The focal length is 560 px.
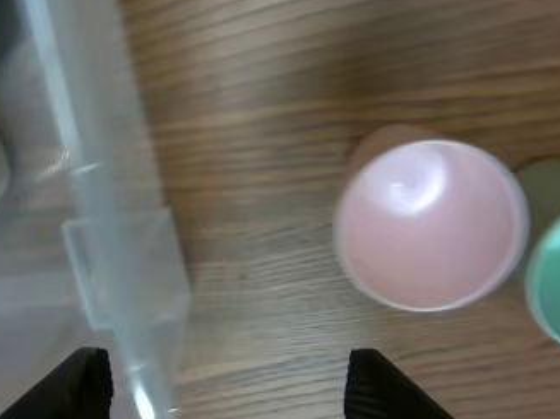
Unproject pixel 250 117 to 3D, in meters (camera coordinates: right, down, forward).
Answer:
(-0.017, -0.052, 0.311)

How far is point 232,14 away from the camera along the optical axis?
292 mm

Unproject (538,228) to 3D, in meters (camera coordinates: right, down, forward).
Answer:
(0.113, 0.008, 0.258)

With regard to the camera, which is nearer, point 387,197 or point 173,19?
point 387,197

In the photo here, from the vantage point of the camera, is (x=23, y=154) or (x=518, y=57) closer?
(x=518, y=57)

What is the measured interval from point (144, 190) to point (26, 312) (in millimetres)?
126

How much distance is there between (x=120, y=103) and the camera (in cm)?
31.1

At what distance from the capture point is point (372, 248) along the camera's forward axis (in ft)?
0.835

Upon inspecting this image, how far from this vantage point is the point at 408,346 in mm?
358

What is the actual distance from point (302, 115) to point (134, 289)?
0.468 feet

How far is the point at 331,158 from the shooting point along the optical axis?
318mm

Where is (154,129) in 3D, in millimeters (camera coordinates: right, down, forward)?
(-73, -47, 316)

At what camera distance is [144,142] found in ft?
1.047

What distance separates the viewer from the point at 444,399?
37.0 centimetres

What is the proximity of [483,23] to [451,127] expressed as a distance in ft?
0.182

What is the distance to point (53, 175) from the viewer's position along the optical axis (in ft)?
1.077

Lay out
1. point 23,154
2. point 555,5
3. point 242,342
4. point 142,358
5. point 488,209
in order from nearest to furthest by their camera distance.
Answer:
1. point 142,358
2. point 488,209
3. point 555,5
4. point 23,154
5. point 242,342

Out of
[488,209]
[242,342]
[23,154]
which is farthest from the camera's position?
[242,342]

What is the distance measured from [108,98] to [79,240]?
94 mm

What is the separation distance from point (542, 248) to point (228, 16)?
18.7cm

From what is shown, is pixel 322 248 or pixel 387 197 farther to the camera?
pixel 322 248

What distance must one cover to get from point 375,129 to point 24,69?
20.4 cm

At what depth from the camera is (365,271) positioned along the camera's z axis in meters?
0.254
